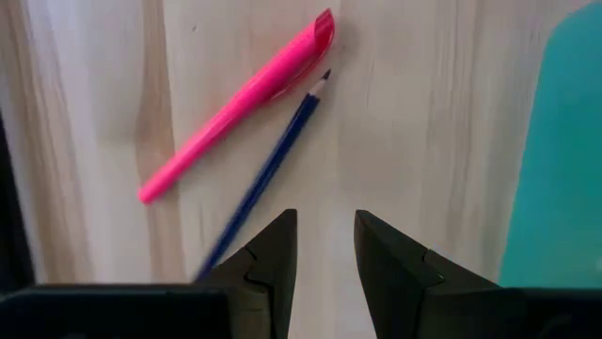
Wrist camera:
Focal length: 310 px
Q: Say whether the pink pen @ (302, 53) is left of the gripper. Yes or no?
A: yes
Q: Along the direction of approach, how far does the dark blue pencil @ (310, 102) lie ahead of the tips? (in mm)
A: 61 millimetres
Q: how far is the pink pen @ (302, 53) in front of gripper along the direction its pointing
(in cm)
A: 6.0 centimetres
